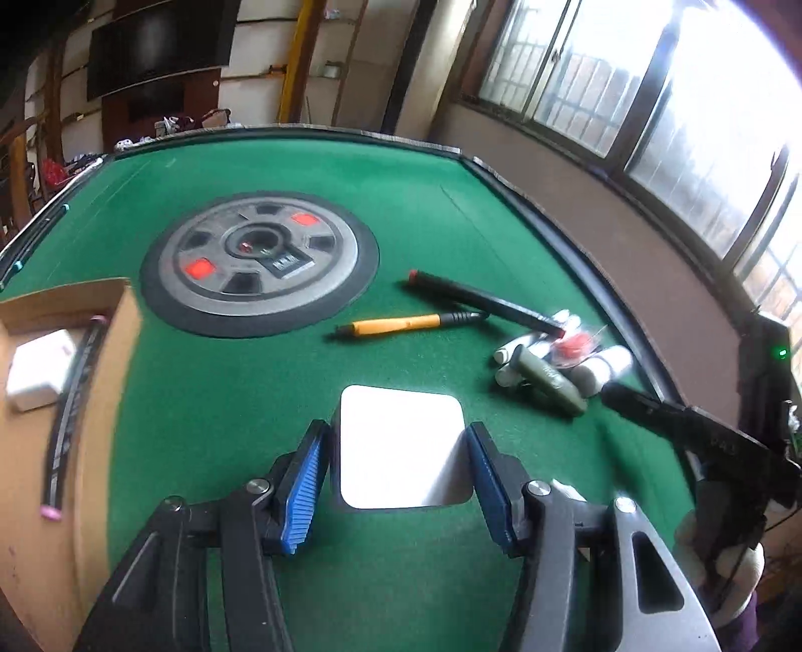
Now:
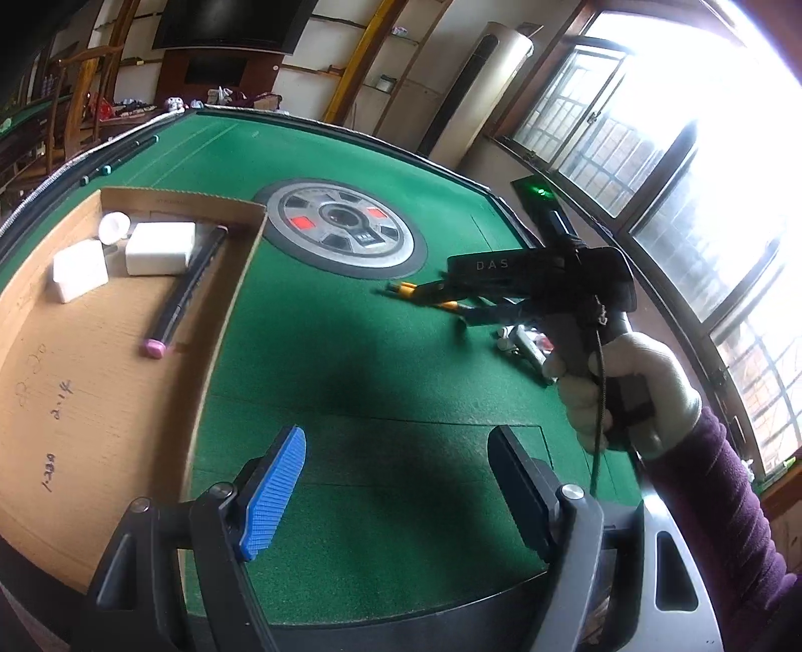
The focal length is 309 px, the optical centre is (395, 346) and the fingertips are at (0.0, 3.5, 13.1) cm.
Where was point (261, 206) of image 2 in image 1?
[123, 275]
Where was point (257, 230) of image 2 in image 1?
[115, 315]
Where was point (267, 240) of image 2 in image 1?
[155, 314]
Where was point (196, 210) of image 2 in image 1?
[68, 304]
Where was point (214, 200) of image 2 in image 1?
[75, 288]
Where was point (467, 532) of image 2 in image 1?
out of view
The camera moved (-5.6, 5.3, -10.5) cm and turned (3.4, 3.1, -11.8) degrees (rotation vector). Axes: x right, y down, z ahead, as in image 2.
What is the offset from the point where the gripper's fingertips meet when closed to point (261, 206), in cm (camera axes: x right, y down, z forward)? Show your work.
In image 1: (123, 275)
Lens distortion: too large to triangulate
Depth by eye: about 24.2 cm
Right of the camera: about -12.3 cm
Down from the camera: about -12.8 cm
From the fingertips = (right, down, depth) - fingertips = (-12.3, -12.8, 24.2) - (0.0, 3.5, 13.1) = (-12.3, -16.3, 11.1) cm
If I closed now, would that point be between the fingertips? no
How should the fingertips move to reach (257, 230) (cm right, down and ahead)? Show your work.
In image 1: (115, 315)
Lens distortion: too large to triangulate
Depth by eye: about 24.0 cm
Right of the camera: about -12.2 cm
Down from the camera: about -10.2 cm
From the fingertips = (right, down, depth) - fingertips = (-12.2, -10.2, 24.0) - (0.0, 3.5, 13.1) = (-12.2, -13.7, 10.9) cm
If I closed now, would that point be between the fingertips? no
